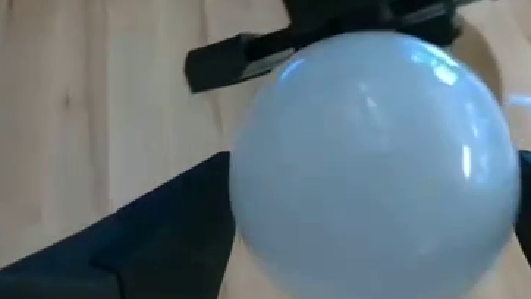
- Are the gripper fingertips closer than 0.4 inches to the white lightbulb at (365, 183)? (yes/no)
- No.
